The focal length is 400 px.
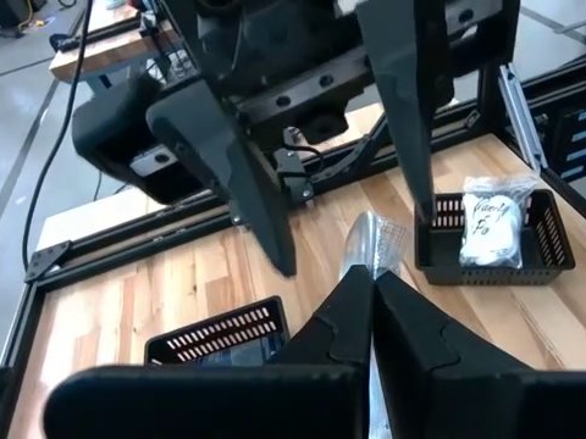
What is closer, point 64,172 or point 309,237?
point 309,237

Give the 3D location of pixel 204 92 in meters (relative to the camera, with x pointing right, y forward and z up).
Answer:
(-0.032, 0.148, 0.046)

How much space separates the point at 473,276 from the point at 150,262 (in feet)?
1.478

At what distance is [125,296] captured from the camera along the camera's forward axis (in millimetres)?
576

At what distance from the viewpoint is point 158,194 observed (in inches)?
7.81

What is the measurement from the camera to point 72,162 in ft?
9.123

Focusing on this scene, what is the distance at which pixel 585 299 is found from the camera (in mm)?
387

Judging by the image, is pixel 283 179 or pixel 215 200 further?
pixel 215 200

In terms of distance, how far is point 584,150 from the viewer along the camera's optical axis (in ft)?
2.149

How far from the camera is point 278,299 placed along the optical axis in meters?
0.434

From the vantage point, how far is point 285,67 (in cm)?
16.1

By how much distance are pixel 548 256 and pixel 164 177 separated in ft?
1.351

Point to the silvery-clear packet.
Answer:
(369, 259)

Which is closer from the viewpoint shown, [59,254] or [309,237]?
[309,237]

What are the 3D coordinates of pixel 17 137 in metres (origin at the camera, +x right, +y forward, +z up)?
(-2.138, 3.297, 0.644)

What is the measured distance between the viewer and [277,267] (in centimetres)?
12.4

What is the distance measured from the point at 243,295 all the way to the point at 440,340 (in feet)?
1.545

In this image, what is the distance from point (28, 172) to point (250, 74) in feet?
10.581
